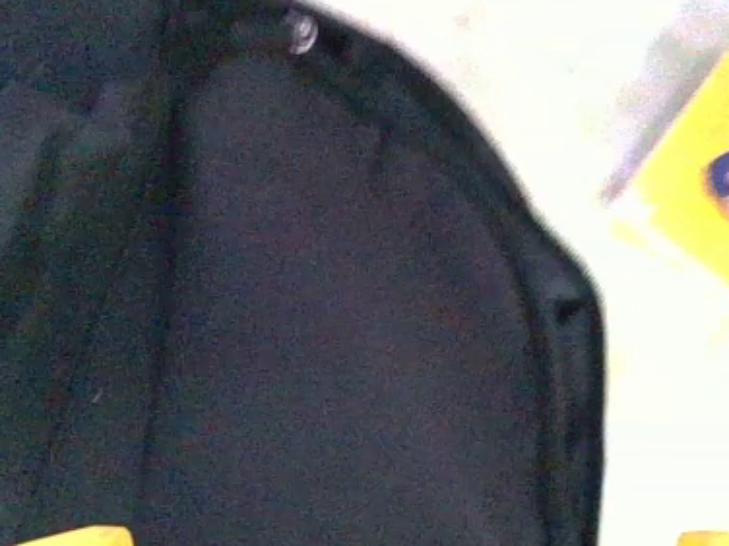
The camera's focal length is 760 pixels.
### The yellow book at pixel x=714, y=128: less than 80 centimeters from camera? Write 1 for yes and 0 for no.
1

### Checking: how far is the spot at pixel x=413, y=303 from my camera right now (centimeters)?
About 26.2 centimeters

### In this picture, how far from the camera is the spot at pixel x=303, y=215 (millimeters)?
About 271 millimeters

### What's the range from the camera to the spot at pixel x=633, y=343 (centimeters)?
About 35.2 centimeters

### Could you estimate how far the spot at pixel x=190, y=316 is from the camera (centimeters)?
About 25.3 centimeters

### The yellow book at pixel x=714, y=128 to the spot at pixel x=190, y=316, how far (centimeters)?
About 30.1 centimeters

